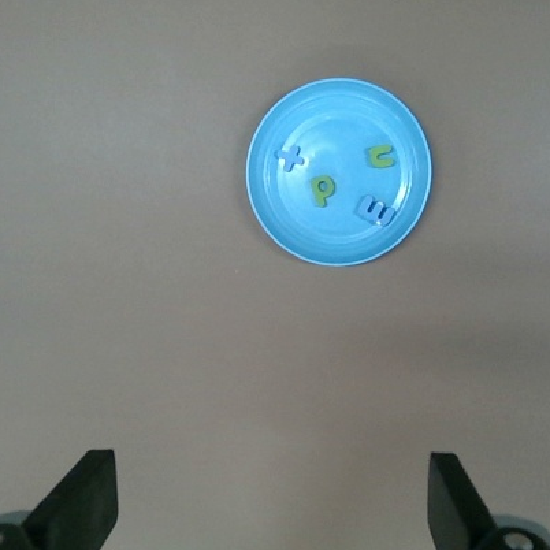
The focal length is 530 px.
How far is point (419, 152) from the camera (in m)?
0.570
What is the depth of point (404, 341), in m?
0.624
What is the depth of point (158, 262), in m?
0.621
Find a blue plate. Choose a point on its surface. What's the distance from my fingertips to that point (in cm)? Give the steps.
Where the fingertips would meet: pixel (272, 482), depth ≈ 16.4 cm
Blue plate: pixel (338, 160), depth ≈ 58.8 cm
Ahead = object depth − fingertip depth = 58.8 − 16.4 = 42.4 cm
Right of the fingertips ≈ 4.7 cm
Down from the fingertips ≈ -19.7 cm
Total distance = √(ahead² + right² + down²) = √(42.4² + 4.7² + (-19.7)²) = 47.0 cm
